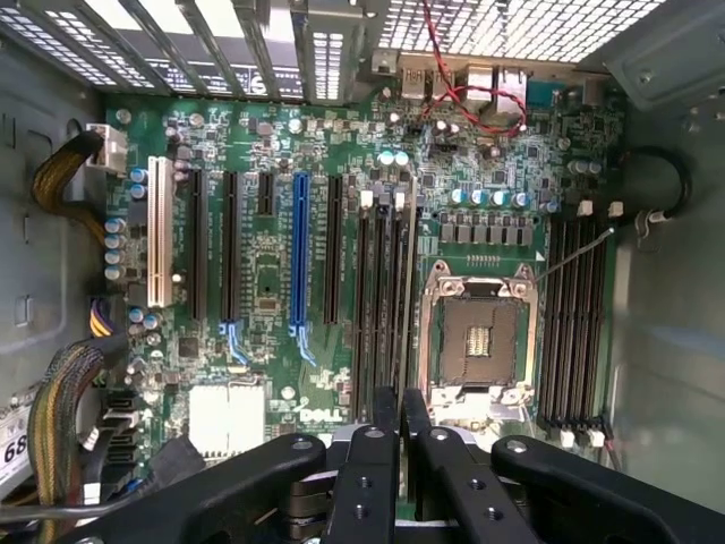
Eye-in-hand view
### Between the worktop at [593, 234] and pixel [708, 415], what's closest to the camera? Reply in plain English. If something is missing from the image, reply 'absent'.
absent

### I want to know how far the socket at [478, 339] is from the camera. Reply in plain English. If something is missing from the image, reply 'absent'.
About 29.0 centimeters.

